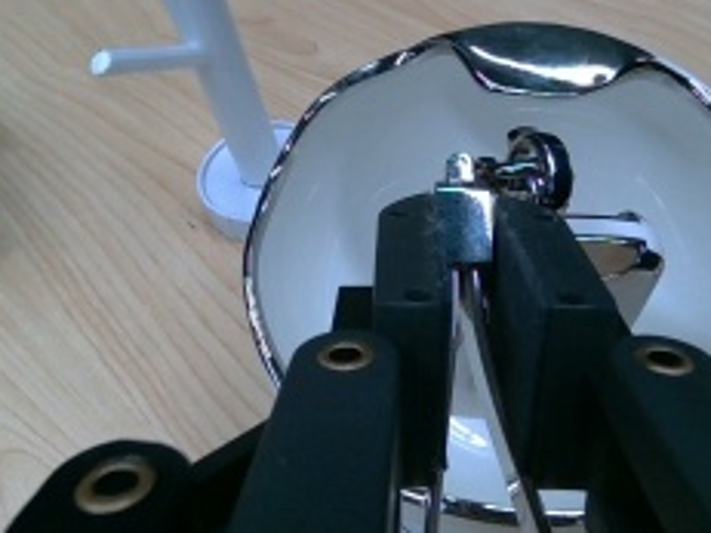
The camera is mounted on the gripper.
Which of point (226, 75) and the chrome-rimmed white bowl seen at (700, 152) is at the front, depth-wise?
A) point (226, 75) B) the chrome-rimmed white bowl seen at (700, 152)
B) the chrome-rimmed white bowl seen at (700, 152)
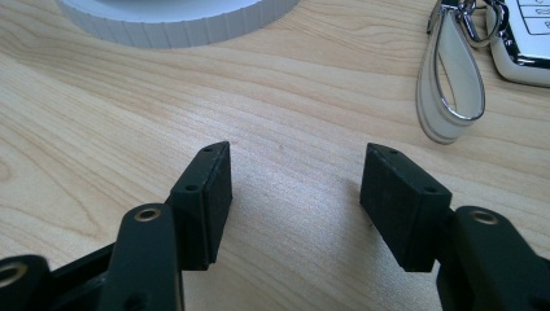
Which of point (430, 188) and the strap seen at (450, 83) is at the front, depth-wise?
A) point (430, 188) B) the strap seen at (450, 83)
A) point (430, 188)
